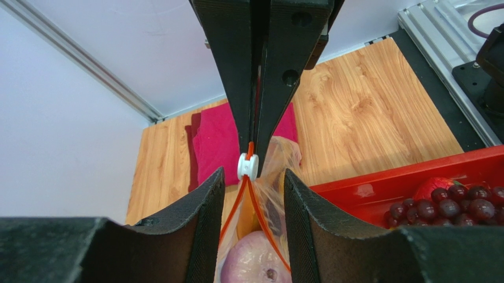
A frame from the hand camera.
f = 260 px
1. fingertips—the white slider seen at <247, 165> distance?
Around 7 millimetres, I'd say.
